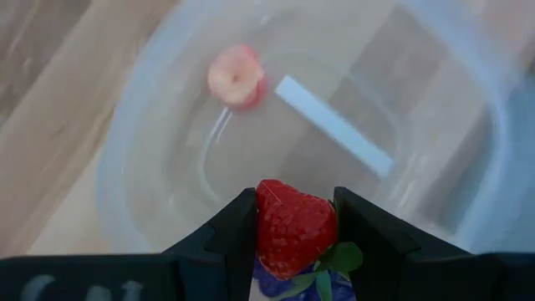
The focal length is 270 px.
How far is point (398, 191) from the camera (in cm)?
16.9
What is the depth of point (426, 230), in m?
0.176
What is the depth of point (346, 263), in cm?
8.8
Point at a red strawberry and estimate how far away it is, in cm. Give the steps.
Position in the image: (296, 237)
Edges: (296, 189), (297, 274)
Size in the image = sqrt((297 - 296)**2 + (274 - 189)**2) = 85 px
True size ~ 2.8 cm
Distance = focal length * true size / size in the image = 270 * 2.8 / 85 = 8.9 cm
